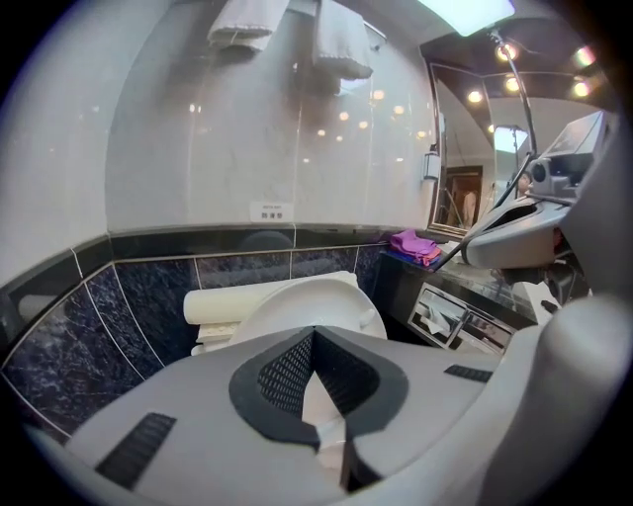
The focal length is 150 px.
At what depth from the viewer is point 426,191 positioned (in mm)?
580

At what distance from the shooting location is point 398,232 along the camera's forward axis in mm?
555

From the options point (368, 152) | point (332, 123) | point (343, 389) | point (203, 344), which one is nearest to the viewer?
point (343, 389)

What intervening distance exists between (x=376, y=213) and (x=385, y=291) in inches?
11.66

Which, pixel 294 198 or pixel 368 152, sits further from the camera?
pixel 368 152

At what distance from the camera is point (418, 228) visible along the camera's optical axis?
631mm

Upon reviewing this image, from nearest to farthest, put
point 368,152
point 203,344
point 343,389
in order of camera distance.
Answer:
point 343,389
point 203,344
point 368,152

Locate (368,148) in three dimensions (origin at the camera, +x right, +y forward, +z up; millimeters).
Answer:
(165, 385, 309)

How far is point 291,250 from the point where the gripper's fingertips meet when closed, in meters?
0.284

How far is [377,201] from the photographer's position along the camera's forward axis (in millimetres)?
461

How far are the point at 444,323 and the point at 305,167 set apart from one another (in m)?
0.578

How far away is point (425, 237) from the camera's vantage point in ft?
2.202

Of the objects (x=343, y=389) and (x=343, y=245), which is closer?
(x=343, y=389)

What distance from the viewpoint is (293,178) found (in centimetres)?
32.7

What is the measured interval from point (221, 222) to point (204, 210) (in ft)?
0.143

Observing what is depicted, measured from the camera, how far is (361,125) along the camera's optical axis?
350 mm

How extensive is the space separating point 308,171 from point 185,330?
0.537 metres

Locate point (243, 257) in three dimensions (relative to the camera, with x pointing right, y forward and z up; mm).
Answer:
(-164, 334, -15)

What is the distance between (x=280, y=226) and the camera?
0.349m

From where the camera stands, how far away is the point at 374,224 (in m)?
0.488

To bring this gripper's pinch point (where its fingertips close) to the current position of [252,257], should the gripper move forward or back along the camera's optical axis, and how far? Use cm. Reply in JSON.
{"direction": "forward", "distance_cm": 23.4}

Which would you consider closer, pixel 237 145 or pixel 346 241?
pixel 237 145

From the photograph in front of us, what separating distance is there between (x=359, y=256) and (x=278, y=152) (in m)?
0.392

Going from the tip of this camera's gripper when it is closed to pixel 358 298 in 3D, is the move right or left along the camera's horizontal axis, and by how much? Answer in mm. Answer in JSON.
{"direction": "right", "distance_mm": 68}

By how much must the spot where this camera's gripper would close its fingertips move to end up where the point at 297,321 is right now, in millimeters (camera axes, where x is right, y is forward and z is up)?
(-33, 105, -54)

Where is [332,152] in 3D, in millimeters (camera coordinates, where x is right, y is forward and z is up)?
(50, 345, 255)

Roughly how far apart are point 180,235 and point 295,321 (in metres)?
0.293
